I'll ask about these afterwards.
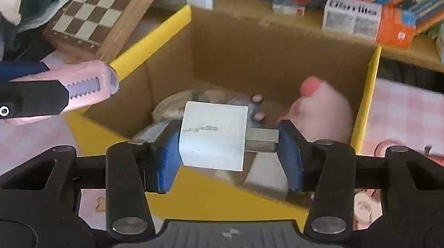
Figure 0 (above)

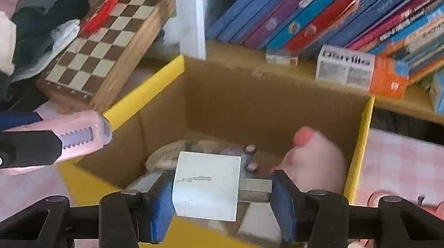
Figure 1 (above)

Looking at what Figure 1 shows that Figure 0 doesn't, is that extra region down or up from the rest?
up
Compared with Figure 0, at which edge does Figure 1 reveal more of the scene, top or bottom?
top
